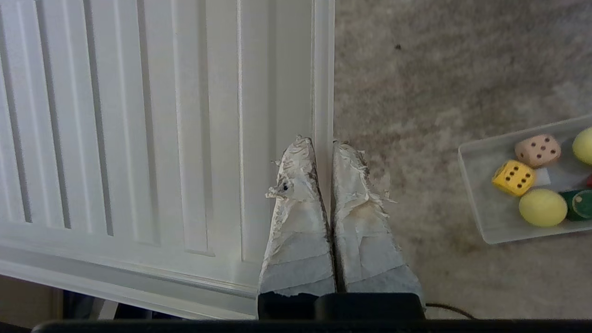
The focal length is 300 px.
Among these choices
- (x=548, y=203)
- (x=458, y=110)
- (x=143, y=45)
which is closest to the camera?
(x=143, y=45)

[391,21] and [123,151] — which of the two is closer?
[123,151]

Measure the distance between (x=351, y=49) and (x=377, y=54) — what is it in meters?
0.06

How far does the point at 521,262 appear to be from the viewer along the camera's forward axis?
56.6 centimetres

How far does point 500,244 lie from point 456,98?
303 mm

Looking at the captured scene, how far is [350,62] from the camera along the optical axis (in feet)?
2.32

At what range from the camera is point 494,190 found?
58.8 cm

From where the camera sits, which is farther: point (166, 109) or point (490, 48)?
point (490, 48)

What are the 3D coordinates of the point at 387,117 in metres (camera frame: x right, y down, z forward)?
(0.202, -0.108, 0.668)

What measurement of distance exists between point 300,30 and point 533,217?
57.0 centimetres

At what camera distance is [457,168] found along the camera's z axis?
61.5cm

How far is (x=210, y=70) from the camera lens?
17.7cm

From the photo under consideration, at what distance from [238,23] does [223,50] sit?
1.7cm

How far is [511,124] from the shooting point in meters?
0.59

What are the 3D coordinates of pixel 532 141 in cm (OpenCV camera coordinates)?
(42.0, -4.4, 53.1)

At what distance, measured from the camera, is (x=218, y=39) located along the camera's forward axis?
0.17 meters

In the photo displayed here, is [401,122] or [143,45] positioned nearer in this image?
[143,45]

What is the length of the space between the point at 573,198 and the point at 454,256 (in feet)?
0.72

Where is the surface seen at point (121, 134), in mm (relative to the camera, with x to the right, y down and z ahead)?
(-116, -21, 200)

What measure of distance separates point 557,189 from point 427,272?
0.919ft

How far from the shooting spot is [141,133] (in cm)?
19.6

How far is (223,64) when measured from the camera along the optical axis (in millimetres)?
174

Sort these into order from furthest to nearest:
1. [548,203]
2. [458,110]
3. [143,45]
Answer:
[458,110] → [548,203] → [143,45]
